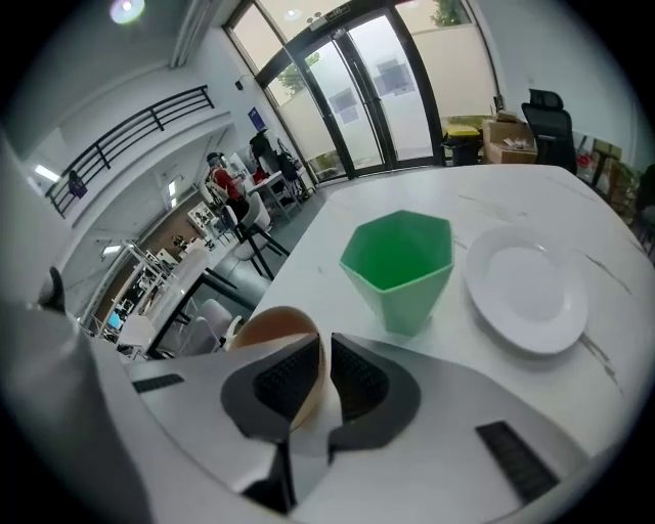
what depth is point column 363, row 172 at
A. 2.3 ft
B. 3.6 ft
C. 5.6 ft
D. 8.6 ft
D
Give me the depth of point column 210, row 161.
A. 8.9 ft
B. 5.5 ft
B
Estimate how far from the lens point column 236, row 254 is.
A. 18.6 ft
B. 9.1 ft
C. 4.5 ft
C
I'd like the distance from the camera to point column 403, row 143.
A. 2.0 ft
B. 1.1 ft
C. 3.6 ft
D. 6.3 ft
D
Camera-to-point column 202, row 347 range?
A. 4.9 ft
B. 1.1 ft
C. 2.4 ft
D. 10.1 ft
C
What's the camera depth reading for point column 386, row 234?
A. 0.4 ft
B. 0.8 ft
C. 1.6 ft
A
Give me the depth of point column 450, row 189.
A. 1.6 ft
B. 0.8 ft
B
